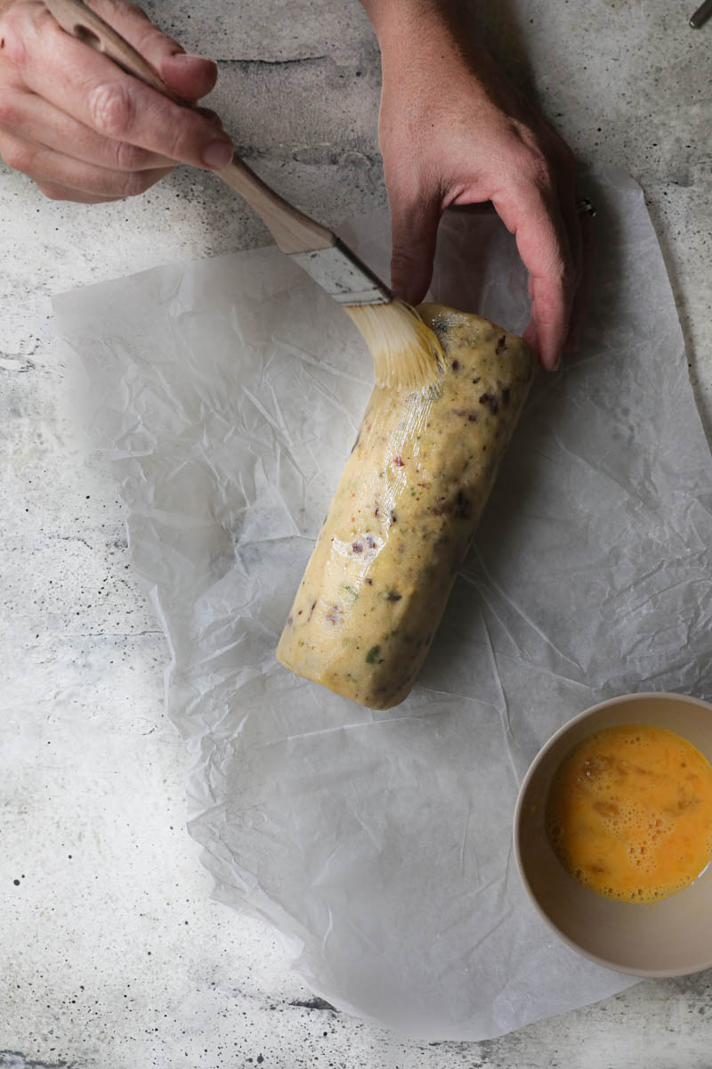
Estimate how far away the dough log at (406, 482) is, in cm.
74.0
